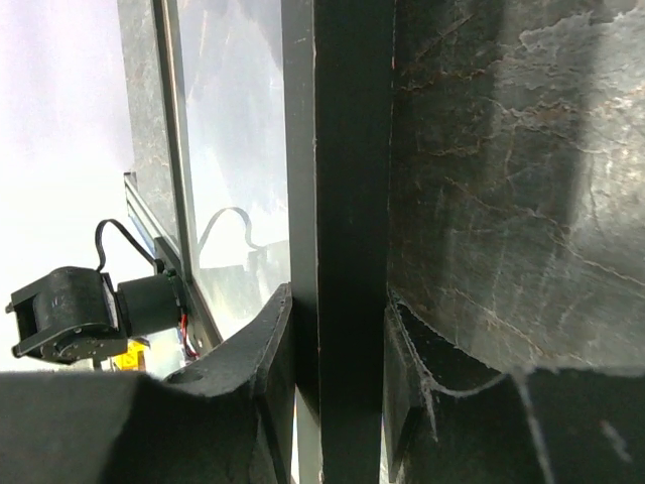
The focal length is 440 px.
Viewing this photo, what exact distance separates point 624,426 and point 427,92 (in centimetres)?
14.4

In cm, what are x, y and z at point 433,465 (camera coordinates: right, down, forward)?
(1.6, 3.2, 6.1)

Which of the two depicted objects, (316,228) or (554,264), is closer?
(316,228)

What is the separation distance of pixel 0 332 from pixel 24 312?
0.030 m

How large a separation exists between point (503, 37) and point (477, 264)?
0.073 meters

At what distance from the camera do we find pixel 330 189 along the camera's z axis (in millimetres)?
103

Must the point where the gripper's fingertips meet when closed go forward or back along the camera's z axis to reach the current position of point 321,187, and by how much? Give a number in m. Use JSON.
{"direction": "back", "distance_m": 0.047}

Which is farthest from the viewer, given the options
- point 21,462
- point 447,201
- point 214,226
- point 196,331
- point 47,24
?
point 47,24

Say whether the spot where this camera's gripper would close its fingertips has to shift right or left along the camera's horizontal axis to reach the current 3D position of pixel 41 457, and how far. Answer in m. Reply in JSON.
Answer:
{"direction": "left", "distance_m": 0.026}

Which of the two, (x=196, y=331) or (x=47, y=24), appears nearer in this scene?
(x=196, y=331)

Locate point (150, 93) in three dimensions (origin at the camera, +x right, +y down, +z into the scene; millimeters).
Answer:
(-186, -162, 483)

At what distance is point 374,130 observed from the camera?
0.335 ft

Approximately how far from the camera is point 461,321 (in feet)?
0.533

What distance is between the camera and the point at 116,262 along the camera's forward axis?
769mm

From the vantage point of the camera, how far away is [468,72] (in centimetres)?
14.0

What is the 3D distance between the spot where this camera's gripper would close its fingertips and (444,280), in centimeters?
4.4

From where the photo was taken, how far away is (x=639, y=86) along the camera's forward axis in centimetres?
10.0

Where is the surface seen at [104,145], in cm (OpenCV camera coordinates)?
(-33.5, -14.8, 68.6)

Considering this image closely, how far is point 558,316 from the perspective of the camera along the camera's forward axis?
128 mm

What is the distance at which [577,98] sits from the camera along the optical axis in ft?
0.370

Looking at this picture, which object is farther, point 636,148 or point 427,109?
point 427,109

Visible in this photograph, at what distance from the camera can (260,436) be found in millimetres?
64

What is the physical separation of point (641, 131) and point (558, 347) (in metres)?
0.066

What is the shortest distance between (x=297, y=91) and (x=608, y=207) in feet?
0.282

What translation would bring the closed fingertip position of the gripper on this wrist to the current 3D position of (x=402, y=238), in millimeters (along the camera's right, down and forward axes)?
(27, -19, 33)

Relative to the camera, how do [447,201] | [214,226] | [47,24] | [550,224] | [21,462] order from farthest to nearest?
1. [47,24]
2. [214,226]
3. [447,201]
4. [550,224]
5. [21,462]

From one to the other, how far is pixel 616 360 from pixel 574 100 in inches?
2.86
